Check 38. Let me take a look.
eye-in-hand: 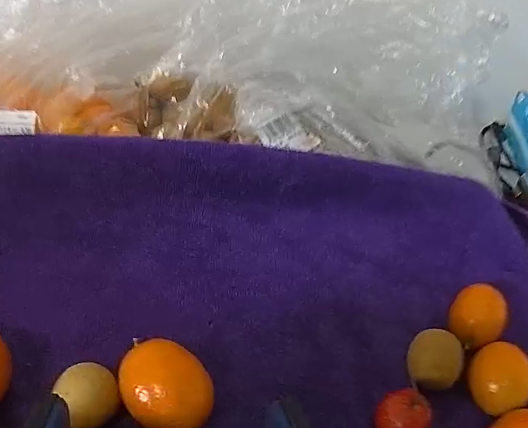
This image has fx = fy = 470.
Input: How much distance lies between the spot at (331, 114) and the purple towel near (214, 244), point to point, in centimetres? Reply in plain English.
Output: Between the spot at (331, 114) and the purple towel near (214, 244), the distance is 11.9 centimeters.
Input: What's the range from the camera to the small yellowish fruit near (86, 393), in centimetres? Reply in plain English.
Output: The small yellowish fruit near (86, 393) is at a depth of 14.1 centimeters.
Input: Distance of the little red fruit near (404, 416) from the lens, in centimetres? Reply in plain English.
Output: Measured from the camera, the little red fruit near (404, 416) is 16.7 centimeters away.
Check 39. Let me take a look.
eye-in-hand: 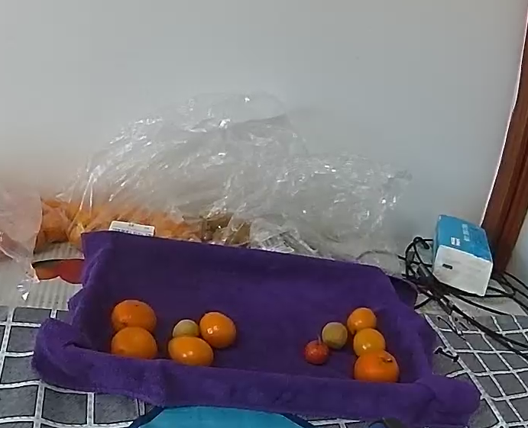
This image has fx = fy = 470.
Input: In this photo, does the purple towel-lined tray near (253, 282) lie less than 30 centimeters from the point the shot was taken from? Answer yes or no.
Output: No
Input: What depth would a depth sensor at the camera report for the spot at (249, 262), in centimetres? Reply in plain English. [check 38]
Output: Relative to the camera, the spot at (249, 262) sits at a depth of 23.3 centimeters.
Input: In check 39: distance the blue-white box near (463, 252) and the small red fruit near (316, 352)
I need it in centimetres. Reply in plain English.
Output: The Euclidean distance from the blue-white box near (463, 252) to the small red fruit near (316, 352) measures 31.7 centimeters.
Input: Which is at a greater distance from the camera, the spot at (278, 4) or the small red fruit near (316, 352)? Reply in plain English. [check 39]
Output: Of the spot at (278, 4) and the small red fruit near (316, 352), the more remote from the camera is the spot at (278, 4).
